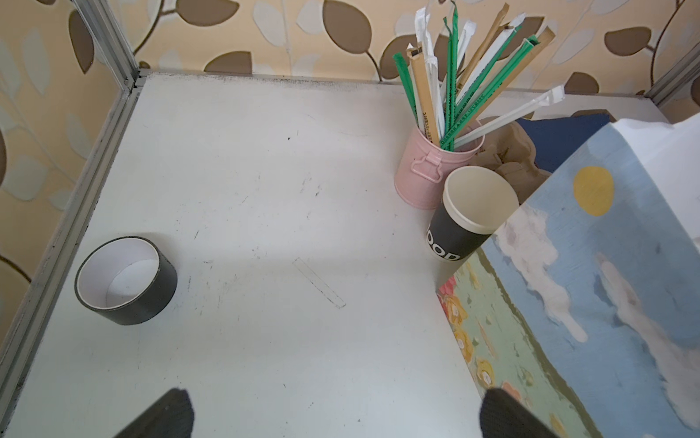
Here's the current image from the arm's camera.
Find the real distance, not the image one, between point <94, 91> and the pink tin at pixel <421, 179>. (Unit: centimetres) 58.7 centimetres
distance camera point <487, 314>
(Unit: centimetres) 30.8 centimetres
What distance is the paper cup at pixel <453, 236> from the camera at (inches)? 14.8 inches
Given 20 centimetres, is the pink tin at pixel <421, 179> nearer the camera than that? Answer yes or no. no
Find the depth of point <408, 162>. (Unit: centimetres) 43.9 centimetres
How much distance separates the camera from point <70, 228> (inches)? 16.9 inches
